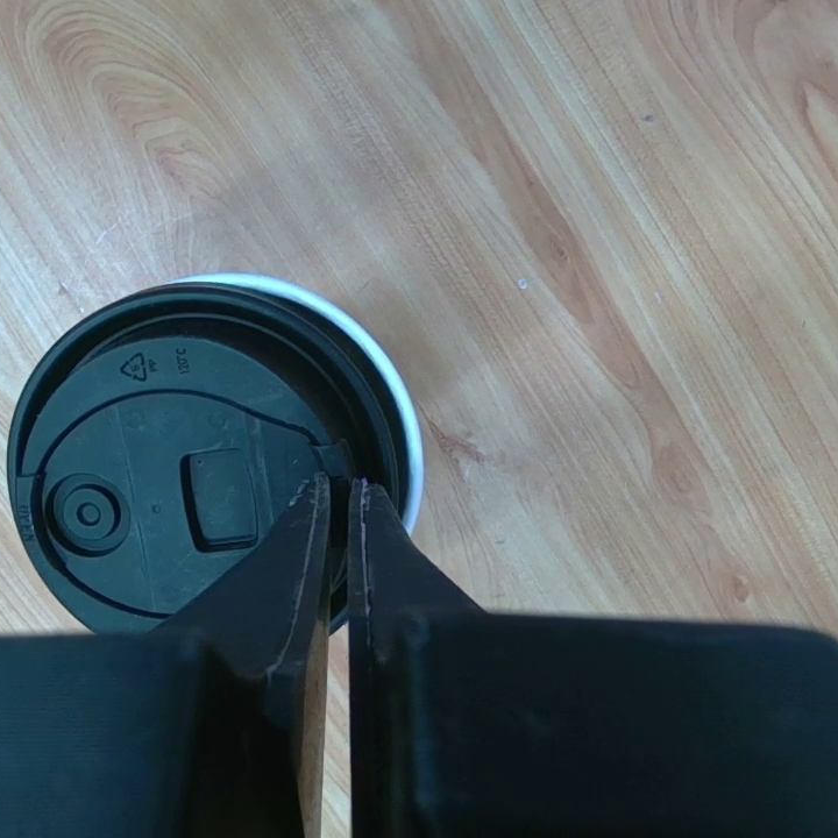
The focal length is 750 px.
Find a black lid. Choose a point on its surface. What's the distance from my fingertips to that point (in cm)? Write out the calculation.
Where the fingertips would meet: at (332, 502), depth ≈ 14.9 cm
Black lid: at (203, 397), depth ≈ 15.0 cm
Ahead = object depth − fingertip depth = 15.0 − 14.9 = 0.1 cm
Right of the fingertips ≈ -2.6 cm
Down from the fingertips ≈ -2.1 cm
Distance = √(ahead² + right² + down²) = √(0.1² + (-2.6)² + (-2.1)²) = 3.3 cm
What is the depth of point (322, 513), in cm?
12.7
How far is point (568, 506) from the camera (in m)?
0.263
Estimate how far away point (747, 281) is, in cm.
24.7
